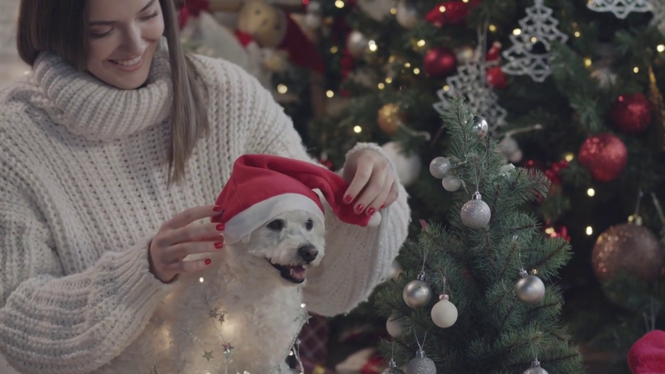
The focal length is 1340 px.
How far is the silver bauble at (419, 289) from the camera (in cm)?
193.8
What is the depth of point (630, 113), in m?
3.013
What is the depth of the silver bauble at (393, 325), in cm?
200.1
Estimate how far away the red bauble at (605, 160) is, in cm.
296.7
